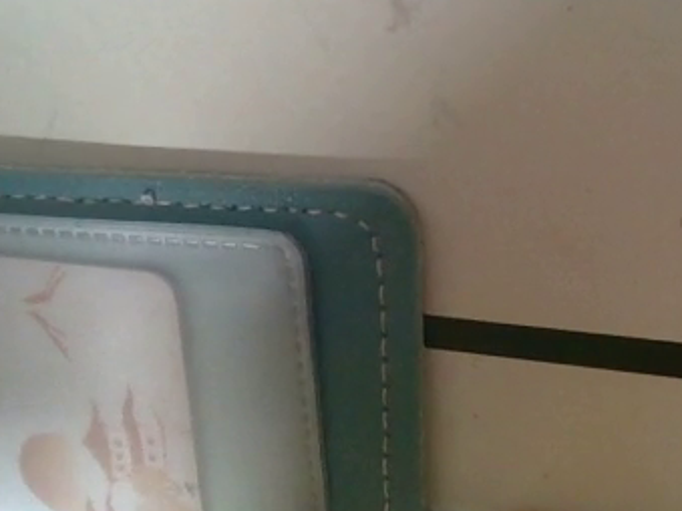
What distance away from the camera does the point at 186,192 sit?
0.282ft

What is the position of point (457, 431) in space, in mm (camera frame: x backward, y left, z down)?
(-87, -13, 20)

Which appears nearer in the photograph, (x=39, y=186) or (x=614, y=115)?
(x=614, y=115)

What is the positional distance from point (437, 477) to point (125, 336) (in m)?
0.04

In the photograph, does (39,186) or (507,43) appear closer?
(507,43)

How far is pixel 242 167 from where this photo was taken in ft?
0.28

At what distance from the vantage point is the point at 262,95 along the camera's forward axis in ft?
0.26

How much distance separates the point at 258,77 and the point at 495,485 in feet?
0.17

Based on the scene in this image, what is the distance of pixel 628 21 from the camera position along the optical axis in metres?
0.07

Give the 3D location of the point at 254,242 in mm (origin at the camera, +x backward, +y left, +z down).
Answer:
(-84, 9, -1)

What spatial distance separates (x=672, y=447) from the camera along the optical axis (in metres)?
0.08

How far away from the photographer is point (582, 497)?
85mm

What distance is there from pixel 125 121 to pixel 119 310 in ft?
0.07

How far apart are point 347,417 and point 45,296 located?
0.126ft

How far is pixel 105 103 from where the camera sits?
86mm

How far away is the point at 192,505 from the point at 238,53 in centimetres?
5.6

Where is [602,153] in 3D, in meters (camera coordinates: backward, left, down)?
(-0.071, -0.024, -0.009)

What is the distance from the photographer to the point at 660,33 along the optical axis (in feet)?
0.21

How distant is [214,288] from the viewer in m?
0.09
